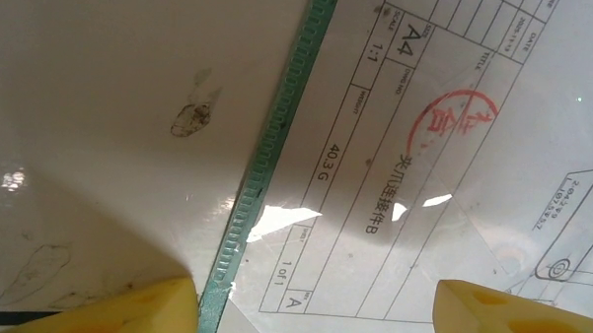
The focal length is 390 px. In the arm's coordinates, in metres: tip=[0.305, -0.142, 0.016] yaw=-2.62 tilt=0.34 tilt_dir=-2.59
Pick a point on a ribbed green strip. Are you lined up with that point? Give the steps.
Ribbed green strip: at (282, 114)
Spot straight below the gripper: (305, 276)
Offset right in the image ~ -0.004 m
Offset up in the image ~ 0.045 m
Image right, in the arm's axes = (cos(yaw), sin(yaw)) = (cos(-2.62), sin(-2.62)) = (-0.867, -0.498)
Image up, in the arm's axes = (-sin(yaw), cos(yaw)) = (0.498, -0.867)
Move = offset right * image right + offset up * image up = -0.004 * (-0.867, -0.498) + 0.045 * (0.498, -0.867) = (0.026, -0.037) m
New position = tip + move = (0.305, -0.142) + (0.026, -0.037) = (0.331, -0.179) m
Length of the move = sqrt(0.026**2 + (-0.037)**2) = 0.045 m
Lined up (within 0.02 m)? 0.045 >= 0.02, so no
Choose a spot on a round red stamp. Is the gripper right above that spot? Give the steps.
Round red stamp: at (451, 120)
Spot straight below the gripper: (305, 276)
Offset right in the image ~ 0.036 m
Offset up in the image ~ 0.039 m
Image right, in the arm's axes = (cos(yaw), sin(yaw)) = (cos(-2.62), sin(-2.62)) = (-0.867, -0.498)
Image up, in the arm's axes = (-sin(yaw), cos(yaw)) = (0.498, -0.867)
Move = offset right * image right + offset up * image up = 0.036 * (-0.867, -0.498) + 0.039 * (0.498, -0.867) = (-0.012, -0.052) m
New position = tip + move = (0.305, -0.142) + (-0.012, -0.052) = (0.293, -0.194) m
Length of the move = sqrt((-0.012)**2 + (-0.052)**2) = 0.053 m
Lined up (within 0.02 m)? 0.053 >= 0.02, so no
